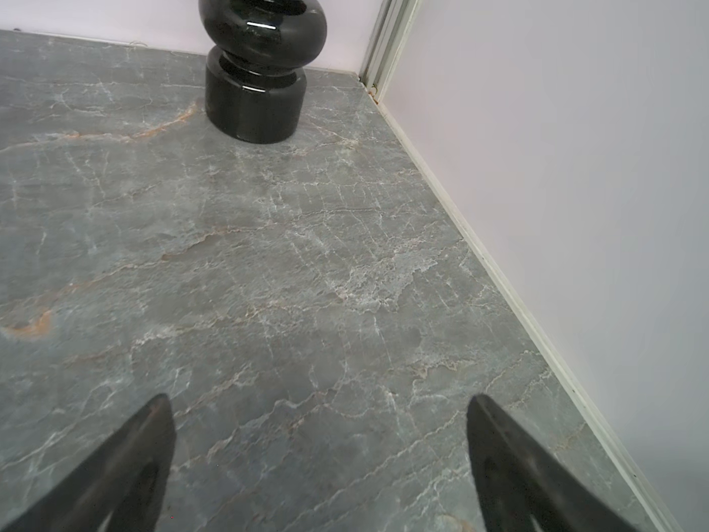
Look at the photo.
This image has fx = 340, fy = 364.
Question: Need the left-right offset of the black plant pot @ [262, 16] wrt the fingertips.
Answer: 4.2 cm to the left

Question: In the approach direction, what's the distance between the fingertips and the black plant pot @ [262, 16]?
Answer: 22.2 cm

